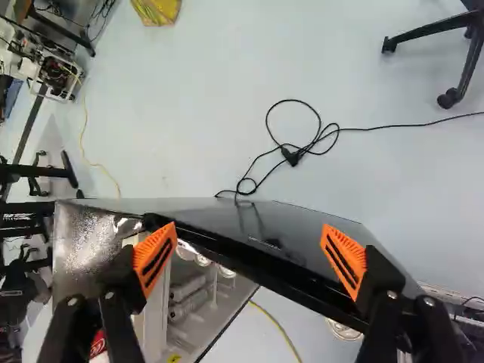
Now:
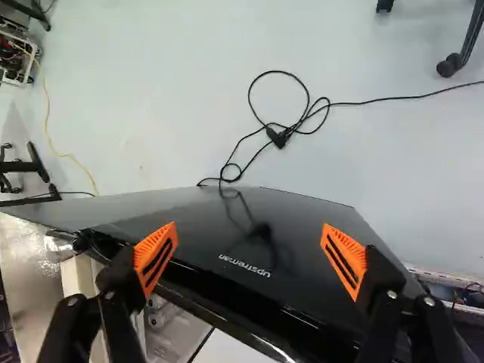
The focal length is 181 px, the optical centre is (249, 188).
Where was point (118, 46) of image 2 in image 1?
[154, 74]
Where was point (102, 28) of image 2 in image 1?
[142, 58]
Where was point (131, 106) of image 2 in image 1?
[161, 124]
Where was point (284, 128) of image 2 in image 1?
[297, 149]
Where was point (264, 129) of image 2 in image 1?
[279, 149]
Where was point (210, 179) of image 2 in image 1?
[227, 191]
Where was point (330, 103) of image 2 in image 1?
[339, 129]
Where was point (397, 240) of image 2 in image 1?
[405, 257]
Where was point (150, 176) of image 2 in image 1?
[172, 187]
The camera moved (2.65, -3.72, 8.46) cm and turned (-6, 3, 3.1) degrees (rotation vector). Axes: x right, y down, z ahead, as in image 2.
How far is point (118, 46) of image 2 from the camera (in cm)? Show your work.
In image 1: (154, 74)
Lens distortion: small
With the camera's turn undone = (154, 74) rotated by (6, -3, -3.1) degrees = (126, 48)
Disparity in x = 126 - 118 = 8 px, too small to triangulate
Depth by eye: about 133.3 cm
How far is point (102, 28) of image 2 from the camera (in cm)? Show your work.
In image 1: (142, 58)
Lens distortion: too large to triangulate
Depth by eye: about 139.1 cm
